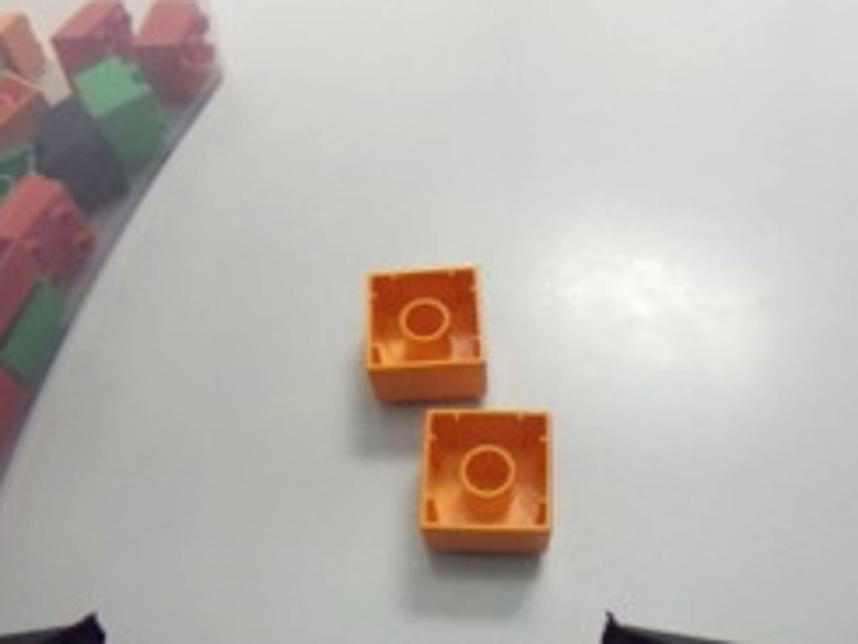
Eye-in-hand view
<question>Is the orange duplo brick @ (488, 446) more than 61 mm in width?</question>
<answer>No.</answer>
